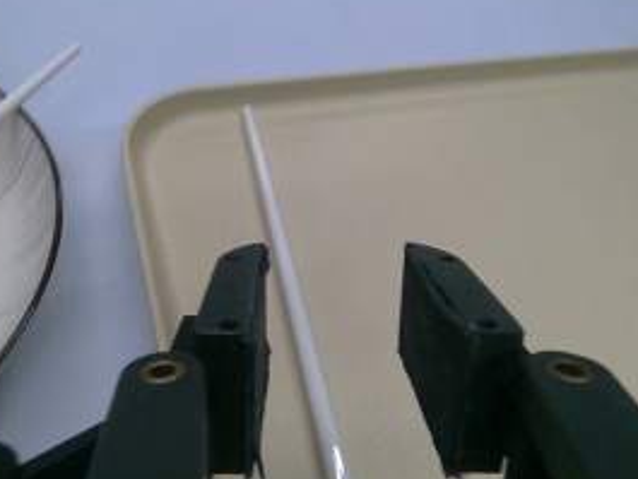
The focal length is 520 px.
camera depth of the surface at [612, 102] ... 287mm.
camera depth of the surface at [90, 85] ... 231mm.
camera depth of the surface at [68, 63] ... 237mm.
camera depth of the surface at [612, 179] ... 247mm.
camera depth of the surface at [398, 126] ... 245mm.
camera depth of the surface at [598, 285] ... 205mm.
